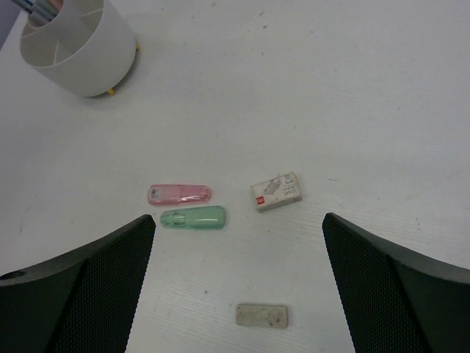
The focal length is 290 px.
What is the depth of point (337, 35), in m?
0.39
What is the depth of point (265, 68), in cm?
40.2
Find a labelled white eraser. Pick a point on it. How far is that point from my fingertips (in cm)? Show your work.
Where the fingertips would meet: pixel (238, 215), depth ≈ 14.9 cm
Labelled white eraser: pixel (280, 191), depth ≈ 32.7 cm
Ahead = object depth - fingertip depth = 32.7 - 14.9 = 17.8 cm
Right of the fingertips ≈ 4.6 cm
Down from the fingertips ≈ -0.6 cm
Total distance = sqrt(ahead^2 + right^2 + down^2) = sqrt(17.8^2 + 4.6^2 + (-0.6)^2) = 18.4 cm
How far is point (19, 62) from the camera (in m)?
0.57
